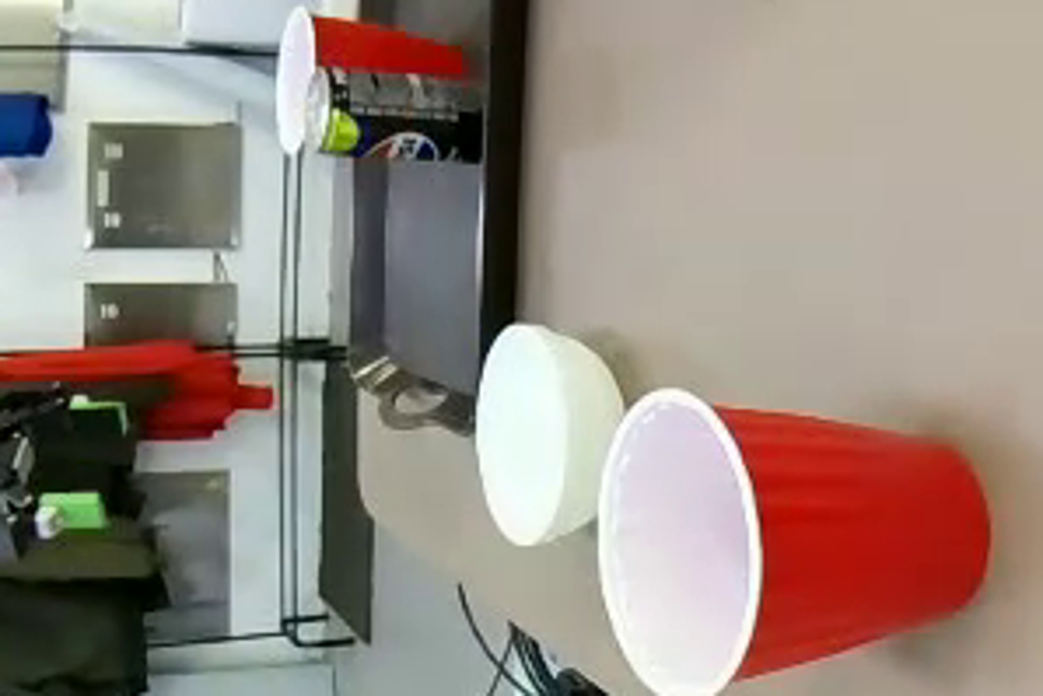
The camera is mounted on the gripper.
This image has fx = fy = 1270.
Is the lone red cup seen at (782, 547)'s width bigger than 4 cm? (Y/N)
Y.
How far is it from the lone red cup seen at (782, 547) over to the cream bowl seen at (551, 435) in cm? Just the number.
26.8
Can u tell how long the lone red cup seen at (782, 547) is
Answer in cm. Just the number.
13.0
The cream bowl seen at (551, 435) is how far from the camera in cm? Just the number.
61.0
